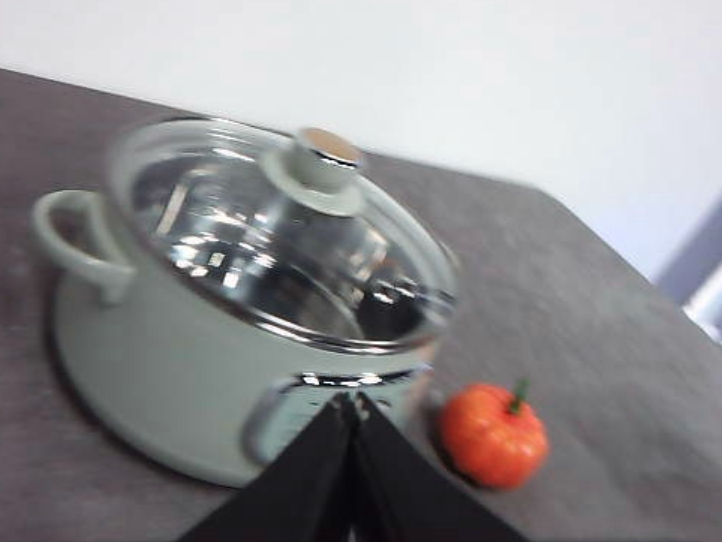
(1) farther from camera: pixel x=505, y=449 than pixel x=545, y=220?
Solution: Nope
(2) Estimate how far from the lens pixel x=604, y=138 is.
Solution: Around 49.6 in
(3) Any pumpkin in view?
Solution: Yep
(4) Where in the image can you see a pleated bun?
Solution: Not in view
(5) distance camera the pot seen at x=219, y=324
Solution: Around 13.5 in
